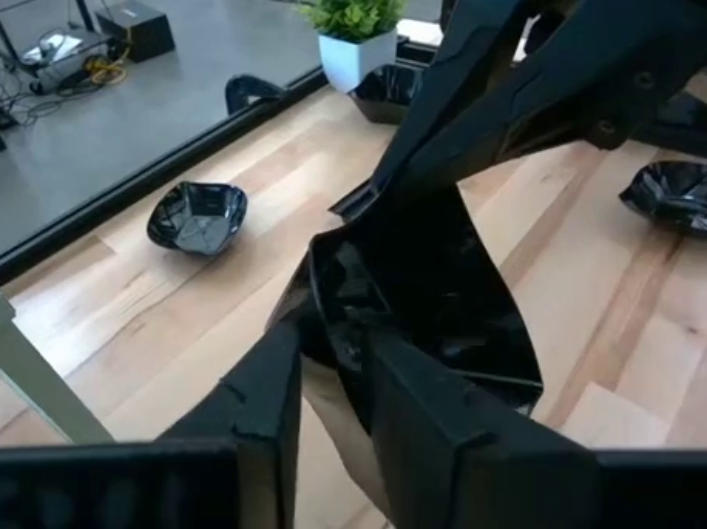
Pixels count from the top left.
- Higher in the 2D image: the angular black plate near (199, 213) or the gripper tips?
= the angular black plate near (199, 213)
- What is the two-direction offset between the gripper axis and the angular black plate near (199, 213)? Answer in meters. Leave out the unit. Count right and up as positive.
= [-0.093, -0.060]
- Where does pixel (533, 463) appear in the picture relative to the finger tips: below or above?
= below
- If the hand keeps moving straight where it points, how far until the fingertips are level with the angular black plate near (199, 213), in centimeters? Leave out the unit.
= 33.6
